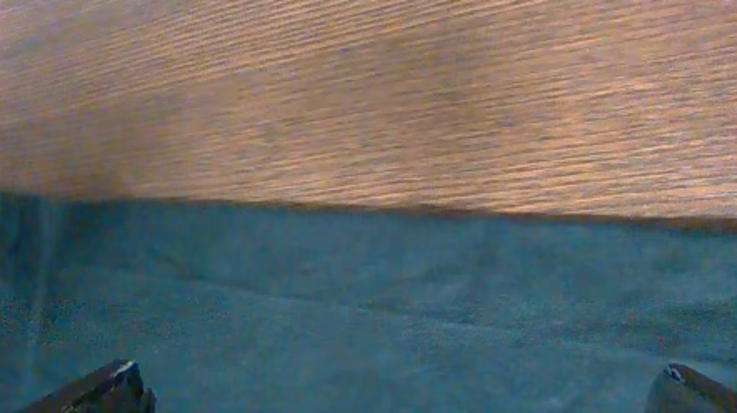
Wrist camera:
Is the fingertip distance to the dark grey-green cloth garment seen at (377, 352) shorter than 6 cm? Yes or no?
No
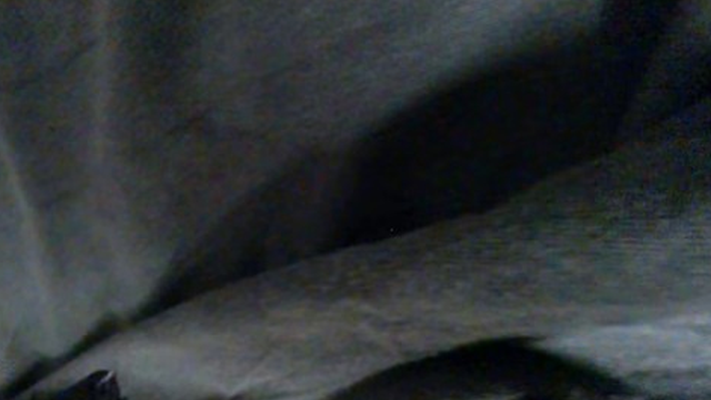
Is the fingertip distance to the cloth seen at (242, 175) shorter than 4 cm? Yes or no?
No
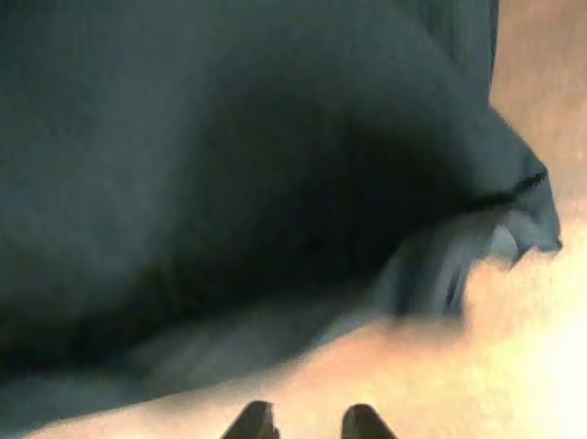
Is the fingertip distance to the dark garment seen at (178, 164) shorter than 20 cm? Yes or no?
No
